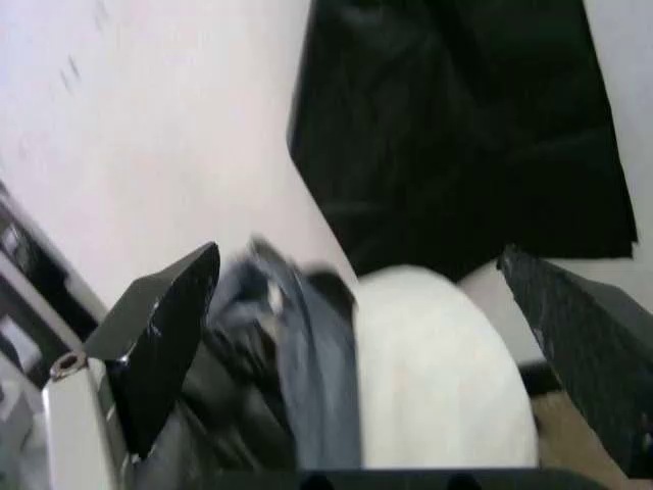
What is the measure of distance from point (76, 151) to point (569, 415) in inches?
32.82

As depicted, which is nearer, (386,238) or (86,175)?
(386,238)

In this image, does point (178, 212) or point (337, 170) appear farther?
point (178, 212)

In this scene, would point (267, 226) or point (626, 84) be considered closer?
point (626, 84)

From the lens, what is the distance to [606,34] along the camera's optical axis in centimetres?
30.7

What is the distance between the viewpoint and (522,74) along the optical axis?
30.0cm

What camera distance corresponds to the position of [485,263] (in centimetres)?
43.2

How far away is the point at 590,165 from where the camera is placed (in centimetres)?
30.9

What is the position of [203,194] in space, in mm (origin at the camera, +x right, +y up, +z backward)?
(-188, 65, -529)

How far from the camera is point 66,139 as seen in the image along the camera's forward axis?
557mm

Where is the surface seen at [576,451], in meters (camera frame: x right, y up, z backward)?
(0.335, -0.199, -0.427)

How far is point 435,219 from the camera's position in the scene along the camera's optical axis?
0.41m

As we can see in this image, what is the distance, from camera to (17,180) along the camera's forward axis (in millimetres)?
637

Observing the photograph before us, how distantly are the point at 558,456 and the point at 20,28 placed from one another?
2.901 ft

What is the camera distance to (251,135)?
1.508 ft

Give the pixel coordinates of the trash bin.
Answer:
[445,368]

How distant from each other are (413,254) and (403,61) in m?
0.18

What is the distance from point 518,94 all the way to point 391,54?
0.13 metres
